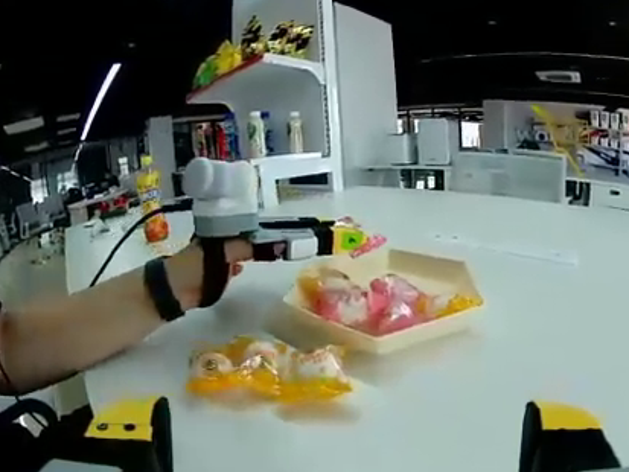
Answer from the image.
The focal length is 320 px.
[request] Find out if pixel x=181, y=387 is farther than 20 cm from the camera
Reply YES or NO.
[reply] YES
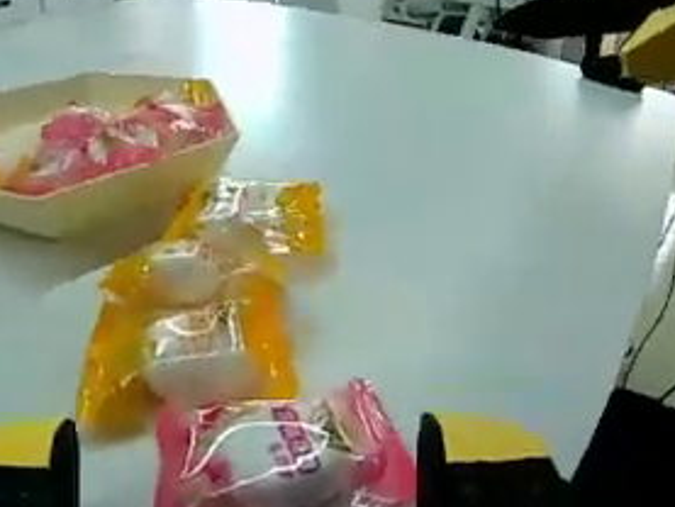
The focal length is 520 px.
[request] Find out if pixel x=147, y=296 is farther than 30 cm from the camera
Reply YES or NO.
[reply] NO
